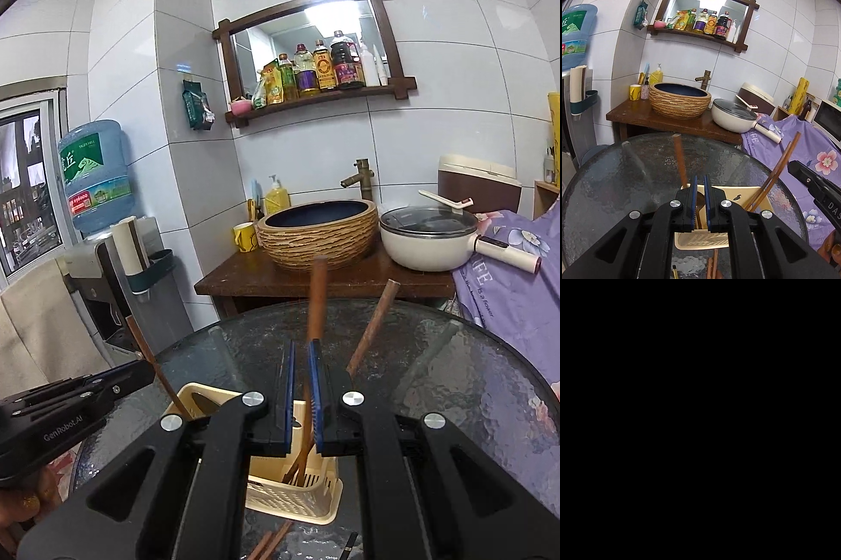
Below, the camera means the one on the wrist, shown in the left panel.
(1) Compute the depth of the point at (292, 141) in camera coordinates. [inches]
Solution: 38.5 inches.
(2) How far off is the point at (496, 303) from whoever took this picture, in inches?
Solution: 18.4 inches.
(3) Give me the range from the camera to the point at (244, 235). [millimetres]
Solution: 1048 millimetres.
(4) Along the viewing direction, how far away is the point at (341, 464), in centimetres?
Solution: 25.7 centimetres.
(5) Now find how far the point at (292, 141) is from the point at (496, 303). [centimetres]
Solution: 92.7 centimetres.
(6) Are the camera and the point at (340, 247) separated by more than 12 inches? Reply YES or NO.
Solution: YES.
